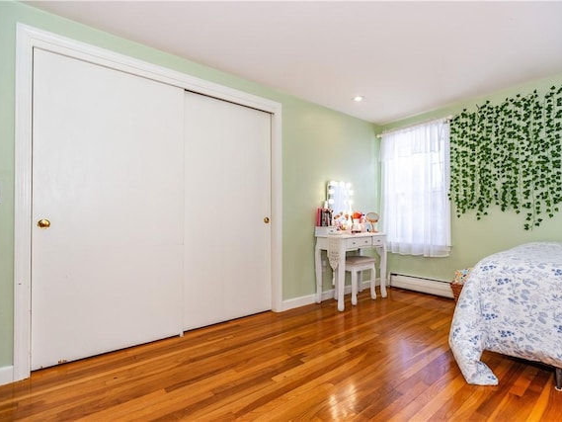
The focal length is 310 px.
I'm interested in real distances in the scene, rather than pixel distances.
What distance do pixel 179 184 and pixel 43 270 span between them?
1042 millimetres

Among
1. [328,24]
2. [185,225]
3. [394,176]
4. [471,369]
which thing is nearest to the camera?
[471,369]

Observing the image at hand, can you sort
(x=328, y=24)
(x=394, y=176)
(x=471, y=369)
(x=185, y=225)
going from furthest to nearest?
(x=394, y=176), (x=185, y=225), (x=328, y=24), (x=471, y=369)

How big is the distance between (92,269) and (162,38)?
172cm

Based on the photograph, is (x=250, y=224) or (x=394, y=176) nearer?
(x=250, y=224)

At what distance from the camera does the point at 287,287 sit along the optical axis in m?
3.17

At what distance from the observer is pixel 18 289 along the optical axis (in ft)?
6.08

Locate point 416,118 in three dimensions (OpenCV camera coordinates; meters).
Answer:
(1.72, -1.18, 3.84)

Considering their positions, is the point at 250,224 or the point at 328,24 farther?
the point at 250,224

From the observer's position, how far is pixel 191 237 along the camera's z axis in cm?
261

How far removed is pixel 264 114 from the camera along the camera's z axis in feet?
10.1

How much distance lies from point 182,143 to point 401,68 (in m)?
1.98

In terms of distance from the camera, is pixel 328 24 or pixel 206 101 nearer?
pixel 328 24

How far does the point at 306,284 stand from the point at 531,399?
2046 millimetres

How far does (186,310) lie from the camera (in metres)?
2.57

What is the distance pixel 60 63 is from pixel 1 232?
1.12m

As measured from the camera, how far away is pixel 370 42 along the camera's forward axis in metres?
2.24

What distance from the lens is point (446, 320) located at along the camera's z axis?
2771 millimetres

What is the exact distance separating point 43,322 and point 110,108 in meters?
1.49

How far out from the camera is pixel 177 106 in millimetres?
2487

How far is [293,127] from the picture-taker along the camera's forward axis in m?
3.25

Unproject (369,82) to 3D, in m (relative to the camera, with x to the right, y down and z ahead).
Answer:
(0.85, -1.23, 2.91)

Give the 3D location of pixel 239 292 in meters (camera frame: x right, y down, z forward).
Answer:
(-0.39, 0.77, 2.91)
